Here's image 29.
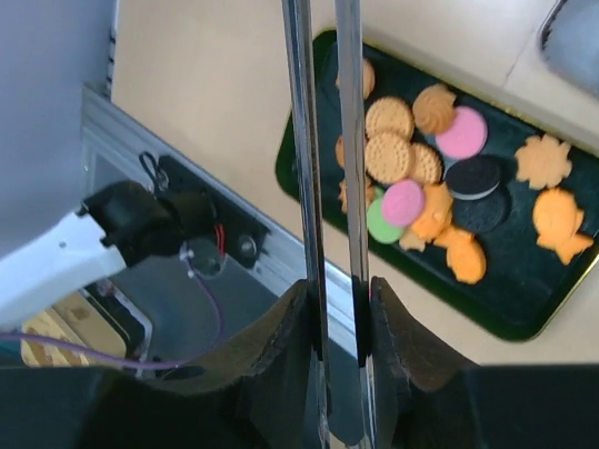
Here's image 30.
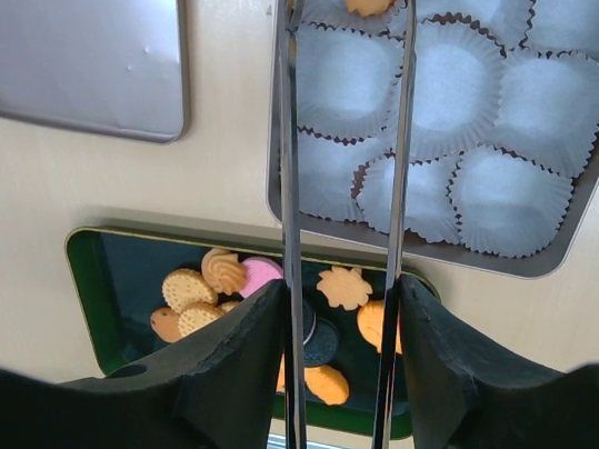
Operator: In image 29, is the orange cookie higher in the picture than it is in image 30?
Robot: Yes
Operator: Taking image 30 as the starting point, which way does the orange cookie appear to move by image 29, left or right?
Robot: Right
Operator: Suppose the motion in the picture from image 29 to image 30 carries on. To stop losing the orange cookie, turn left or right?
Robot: Left
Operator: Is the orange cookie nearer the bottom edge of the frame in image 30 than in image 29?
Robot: Yes
